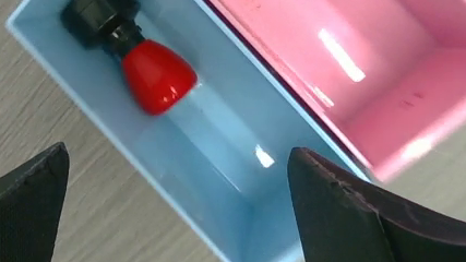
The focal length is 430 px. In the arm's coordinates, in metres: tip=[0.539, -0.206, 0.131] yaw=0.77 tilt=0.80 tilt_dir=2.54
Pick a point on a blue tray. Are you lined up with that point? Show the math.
Blue tray: at (214, 155)
Going straight down, the gripper lands at: (219, 113)
Gap right in the image ≈ -0.003 m
Gap up in the image ≈ -0.026 m
Image right, in the arm's axes = (cos(yaw), sin(yaw)) = (cos(0.77), sin(0.77)) = (0.718, 0.696)
Image up, in the arm's axes = (-sin(yaw), cos(yaw)) = (-0.696, 0.718)
Move = gap right * image right + gap up * image up = -0.003 * (0.718, 0.696) + (-0.026) * (-0.696, 0.718) = (0.016, -0.021) m
New position = tip + move = (0.539, -0.206) + (0.016, -0.021) = (0.555, -0.227) m
Length of the move = sqrt(0.016^2 + (-0.021)^2) = 0.026 m
Lined up (within 0.02 m)? 0.026 >= 0.02, so no
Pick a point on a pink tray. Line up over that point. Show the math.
Pink tray: at (373, 33)
Going straight down, the gripper lands at: (219, 113)
Gap right in the image ≈ 0.085 m
Gap up in the image ≈ 0.047 m
Image right, in the arm's axes = (cos(yaw), sin(yaw)) = (cos(0.77), sin(0.77)) = (0.718, 0.696)
Image up, in the arm's axes = (-sin(yaw), cos(yaw)) = (-0.696, 0.718)
Move = gap right * image right + gap up * image up = 0.085 * (0.718, 0.696) + 0.047 * (-0.696, 0.718) = (0.028, 0.093) m
New position = tip + move = (0.539, -0.206) + (0.028, 0.093) = (0.567, -0.113) m
Length of the move = sqrt(0.028^2 + 0.093^2) = 0.097 m
Lined up before the move (within 0.02 m)? 0.097 >= 0.02, so no
